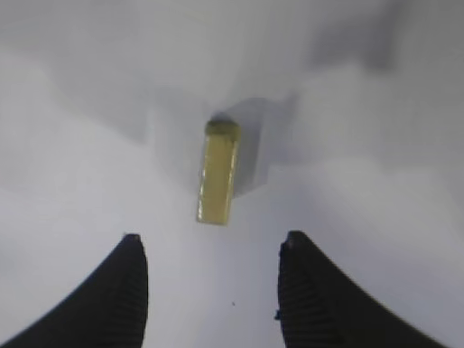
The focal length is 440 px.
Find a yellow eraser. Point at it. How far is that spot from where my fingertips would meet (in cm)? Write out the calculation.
Where the fingertips would meet: at (209, 246), depth ≈ 12.1 cm
Yellow eraser: at (223, 134), depth ≈ 14.7 cm
Ahead = object depth - fingertip depth = 14.7 - 12.1 = 2.6 cm
Right of the fingertips ≈ 0.4 cm
Down from the fingertips ≈ -3.2 cm
Straight-line distance = sqrt(ahead^2 + right^2 + down^2) = sqrt(2.6^2 + 0.4^2 + (-3.2)^2) = 4.1 cm
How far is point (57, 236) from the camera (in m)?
0.190
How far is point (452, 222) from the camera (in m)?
0.167
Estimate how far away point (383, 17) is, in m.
0.150
